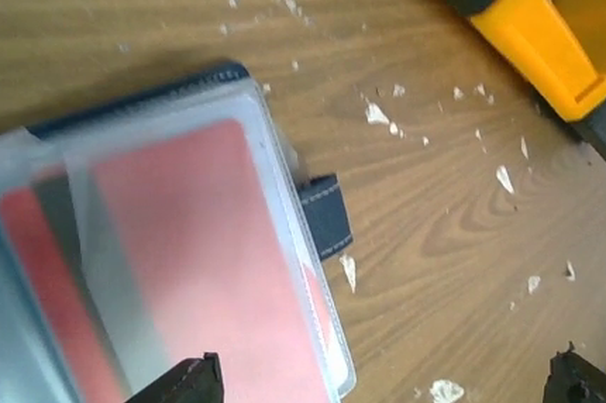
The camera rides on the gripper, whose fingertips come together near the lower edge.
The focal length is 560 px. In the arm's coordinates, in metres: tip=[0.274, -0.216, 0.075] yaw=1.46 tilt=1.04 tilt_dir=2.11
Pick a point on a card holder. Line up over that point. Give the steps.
Card holder: at (14, 178)
Spot straight below the gripper: (203, 358)
Offset right in the picture ≈ -0.039 m
Offset up in the picture ≈ 0.038 m
Picture right, in the arm's axes = (cos(yaw), sin(yaw)) = (cos(1.46), sin(1.46)) = (0.111, 0.994)
Picture up, in the arm's axes = (-sin(yaw), cos(yaw)) = (-0.994, 0.111)
Move = offset right × picture right + offset up × picture up = -0.039 × (0.111, 0.994) + 0.038 × (-0.994, 0.111) = (-0.042, -0.035) m
Target = tip + move = (0.274, -0.216) + (-0.042, -0.035) = (0.232, -0.251) m
Length of the move = √((-0.042)² + (-0.035)²) = 0.055 m
Already lined up (within 0.02 m)? 0.055 ≥ 0.02, so no
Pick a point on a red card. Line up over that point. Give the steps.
Red card: at (224, 257)
Spot straight below the gripper: (203, 358)
Offset right in the picture ≈ 0.005 m
Offset up in the picture ≈ 0.023 m
Picture right, in the arm's axes = (cos(yaw), sin(yaw)) = (cos(1.46), sin(1.46)) = (0.111, 0.994)
Picture up, in the arm's axes = (-sin(yaw), cos(yaw)) = (-0.994, 0.111)
Move = offset right × picture right + offset up × picture up = 0.005 × (0.111, 0.994) + 0.023 × (-0.994, 0.111) = (-0.022, 0.008) m
Target = tip + move = (0.274, -0.216) + (-0.022, 0.008) = (0.252, -0.208) m
Length of the move = √((-0.022)² + 0.008²) = 0.023 m
Already lined up (within 0.02 m)? 0.023 ≥ 0.02, so no
